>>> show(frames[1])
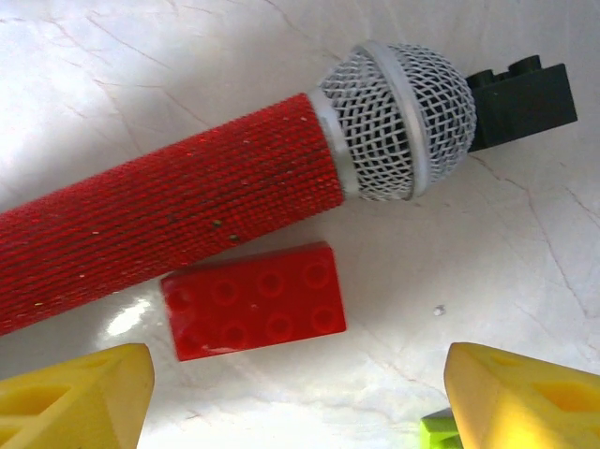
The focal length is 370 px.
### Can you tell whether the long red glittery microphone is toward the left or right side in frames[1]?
left

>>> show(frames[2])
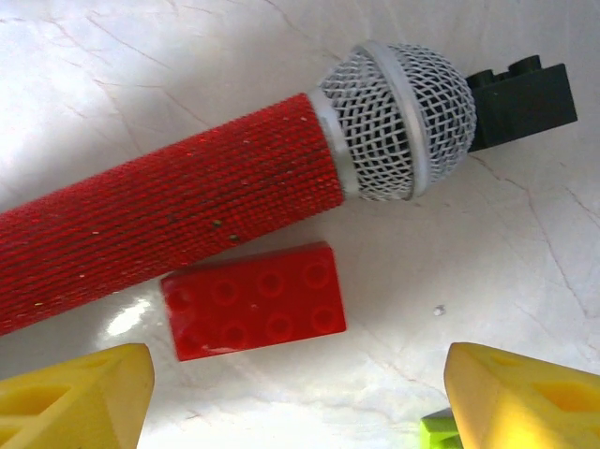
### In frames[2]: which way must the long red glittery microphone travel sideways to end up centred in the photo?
right

